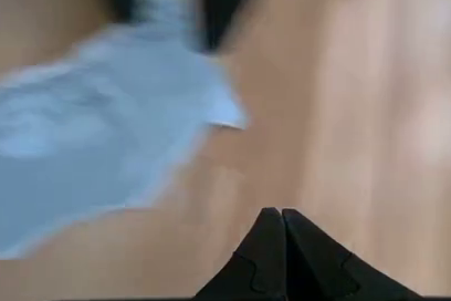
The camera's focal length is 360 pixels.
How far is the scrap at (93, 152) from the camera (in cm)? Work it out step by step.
Physical size ≈ 5.5 cm
Opposite edges: (54, 63), (119, 210)
Size in pixels = √((119 - 54)² + (210 - 63)²) = 161 px
Distance from the camera = focal length × physical size / size in pixels = 360 × 5.5 / 161 = 12.3 cm
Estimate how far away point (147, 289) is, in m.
0.13
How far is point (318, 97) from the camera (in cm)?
18.7
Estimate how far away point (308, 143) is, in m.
0.18
